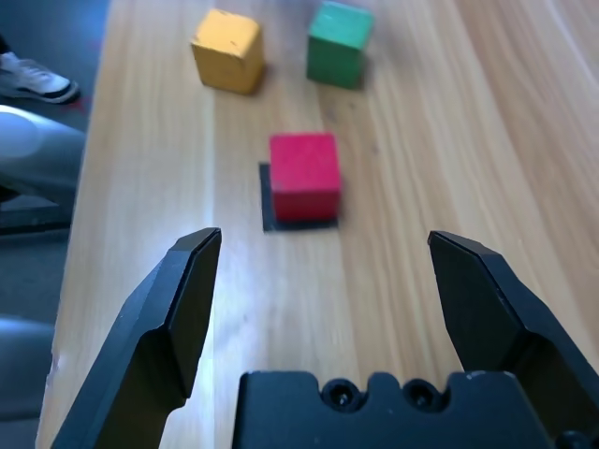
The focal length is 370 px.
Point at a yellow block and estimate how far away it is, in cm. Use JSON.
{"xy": [227, 46], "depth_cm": 25.1}
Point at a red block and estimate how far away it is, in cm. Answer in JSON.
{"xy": [304, 166], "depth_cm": 21.1}
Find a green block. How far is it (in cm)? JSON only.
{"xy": [340, 28], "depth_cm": 25.8}
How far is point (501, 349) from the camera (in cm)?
8.4
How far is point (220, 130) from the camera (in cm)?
26.9
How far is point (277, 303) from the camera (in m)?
0.217
